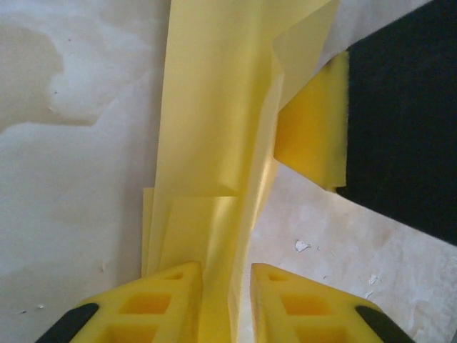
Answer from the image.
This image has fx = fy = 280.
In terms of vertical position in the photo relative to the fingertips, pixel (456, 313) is further down.
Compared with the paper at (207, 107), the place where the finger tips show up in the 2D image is lower.
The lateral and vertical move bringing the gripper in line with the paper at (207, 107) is 0.7 cm left and 4.9 cm up.
